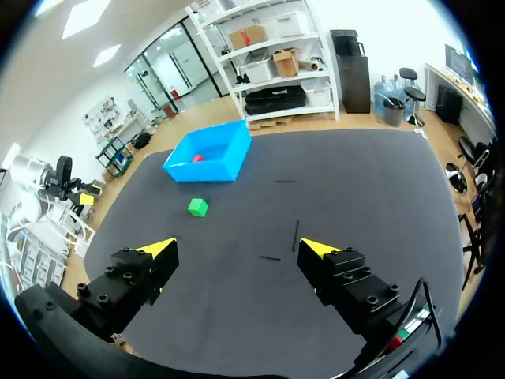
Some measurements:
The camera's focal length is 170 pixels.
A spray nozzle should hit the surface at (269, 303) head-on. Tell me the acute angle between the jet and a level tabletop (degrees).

90°

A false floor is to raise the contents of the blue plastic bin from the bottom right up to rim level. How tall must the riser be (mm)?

72 mm

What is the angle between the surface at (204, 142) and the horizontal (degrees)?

83°

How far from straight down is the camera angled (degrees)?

44°

